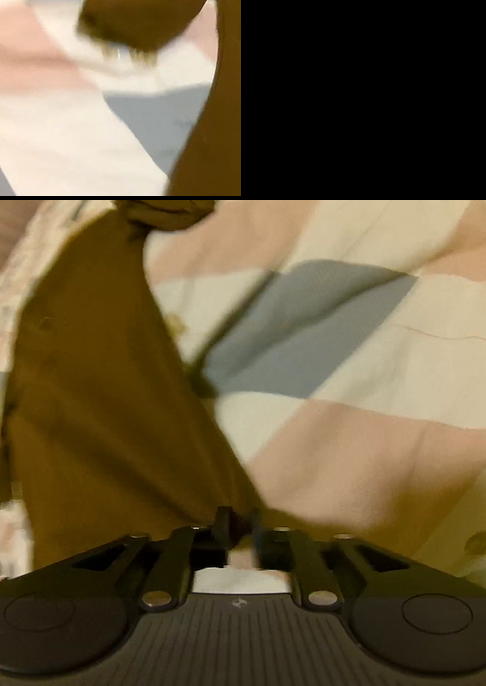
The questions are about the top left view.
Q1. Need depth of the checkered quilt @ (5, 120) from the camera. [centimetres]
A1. 25 centimetres

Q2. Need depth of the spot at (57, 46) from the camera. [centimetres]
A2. 28 centimetres

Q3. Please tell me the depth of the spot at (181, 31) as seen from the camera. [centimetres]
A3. 32 centimetres

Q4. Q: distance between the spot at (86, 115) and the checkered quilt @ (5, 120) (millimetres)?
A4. 79 millimetres

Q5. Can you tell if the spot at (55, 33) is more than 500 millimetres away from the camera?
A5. no

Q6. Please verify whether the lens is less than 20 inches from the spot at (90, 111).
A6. yes

